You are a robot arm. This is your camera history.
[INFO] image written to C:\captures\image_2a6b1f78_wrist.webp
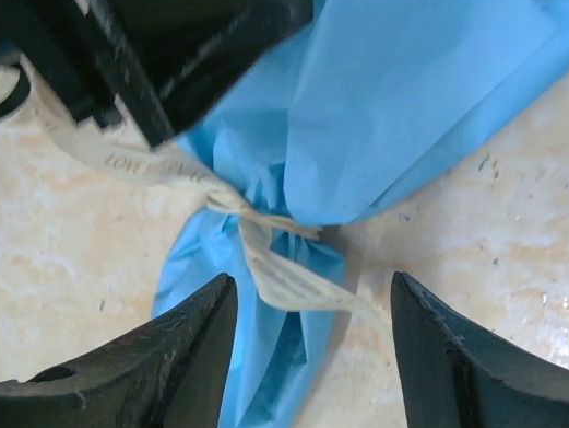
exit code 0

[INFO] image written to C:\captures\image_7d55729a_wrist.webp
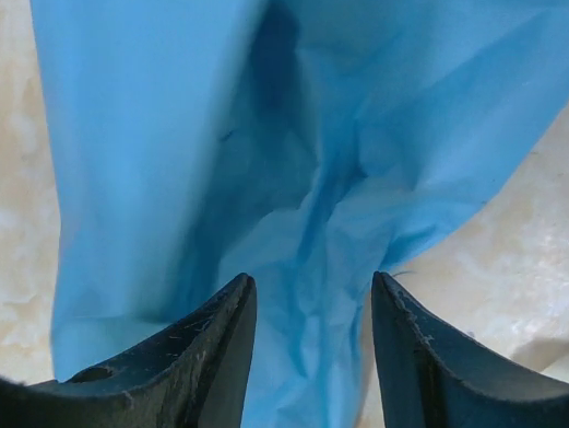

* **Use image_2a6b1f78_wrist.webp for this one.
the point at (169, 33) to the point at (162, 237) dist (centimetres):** 18.5
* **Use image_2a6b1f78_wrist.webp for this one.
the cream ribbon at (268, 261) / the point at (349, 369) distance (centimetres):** 9.5
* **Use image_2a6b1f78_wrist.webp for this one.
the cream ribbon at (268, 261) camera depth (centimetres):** 23.0
